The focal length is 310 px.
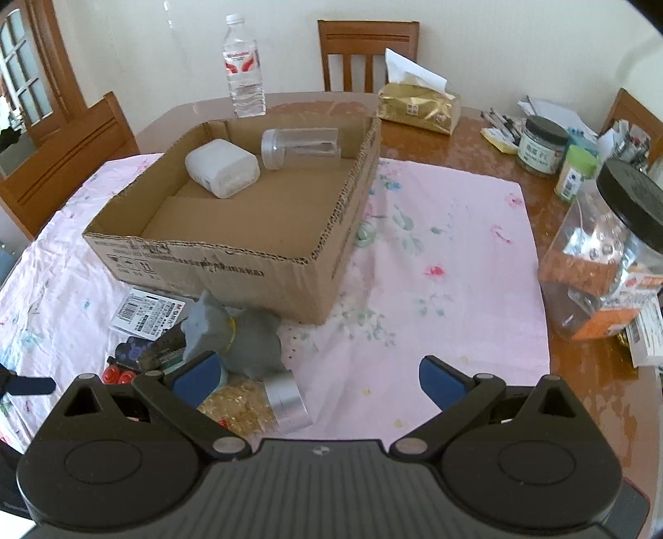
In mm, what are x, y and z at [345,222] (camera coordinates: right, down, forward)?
(19, -48, 233)

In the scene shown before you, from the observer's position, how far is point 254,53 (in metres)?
0.424

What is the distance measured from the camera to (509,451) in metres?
0.048

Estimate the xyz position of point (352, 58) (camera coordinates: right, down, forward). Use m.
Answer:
(0.120, -0.889, 0.974)

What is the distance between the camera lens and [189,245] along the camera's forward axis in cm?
19.9

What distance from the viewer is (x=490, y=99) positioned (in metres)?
0.963

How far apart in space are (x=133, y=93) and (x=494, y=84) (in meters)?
1.864

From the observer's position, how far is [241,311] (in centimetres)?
25.2

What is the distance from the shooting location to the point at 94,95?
1297 millimetres

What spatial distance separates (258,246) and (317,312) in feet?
0.335

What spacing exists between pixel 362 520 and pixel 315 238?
261 mm

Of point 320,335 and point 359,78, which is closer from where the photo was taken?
point 320,335

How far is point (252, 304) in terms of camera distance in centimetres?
23.7

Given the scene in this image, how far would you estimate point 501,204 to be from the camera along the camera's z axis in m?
0.319

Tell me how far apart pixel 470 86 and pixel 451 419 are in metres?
1.347

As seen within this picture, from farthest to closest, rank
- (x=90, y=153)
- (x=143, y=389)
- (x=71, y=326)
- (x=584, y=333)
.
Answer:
(x=90, y=153) > (x=71, y=326) > (x=584, y=333) > (x=143, y=389)

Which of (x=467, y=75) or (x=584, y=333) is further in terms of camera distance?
(x=467, y=75)

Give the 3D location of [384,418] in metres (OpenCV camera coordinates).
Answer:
(0.043, 0.093, 0.196)

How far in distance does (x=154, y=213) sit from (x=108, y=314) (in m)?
0.136

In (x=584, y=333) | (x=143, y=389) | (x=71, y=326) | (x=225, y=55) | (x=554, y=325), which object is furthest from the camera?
(x=225, y=55)

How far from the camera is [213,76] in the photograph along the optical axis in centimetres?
117.5

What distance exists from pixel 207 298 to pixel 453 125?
1.519 ft

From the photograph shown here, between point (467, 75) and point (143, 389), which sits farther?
point (467, 75)
